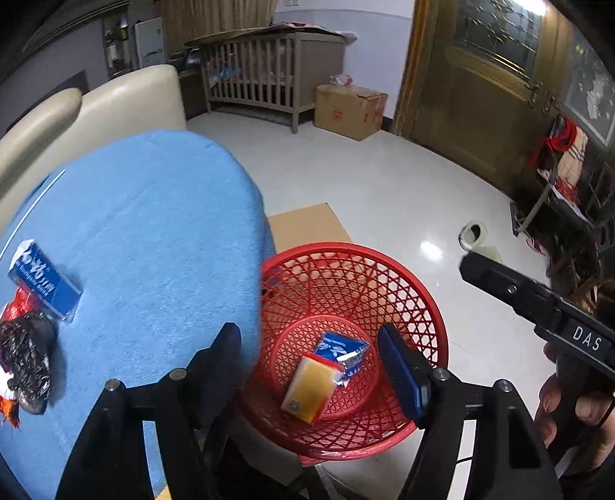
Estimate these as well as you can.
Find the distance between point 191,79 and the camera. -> 71.3 in
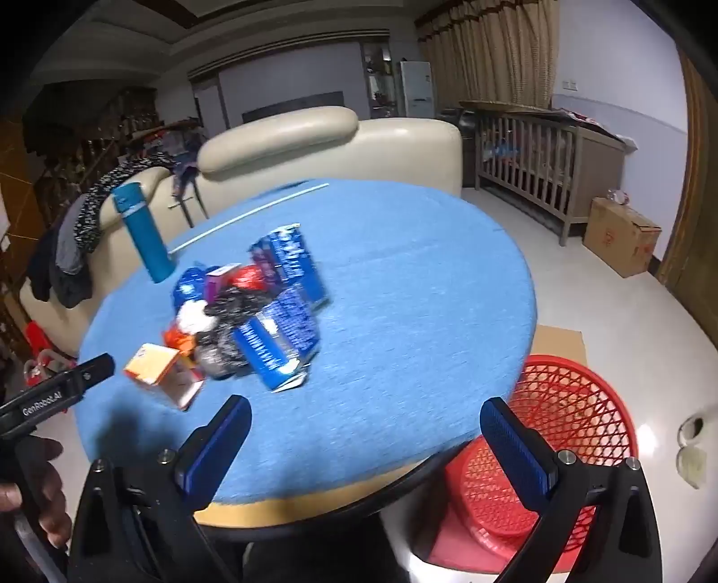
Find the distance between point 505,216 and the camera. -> 75.4 in
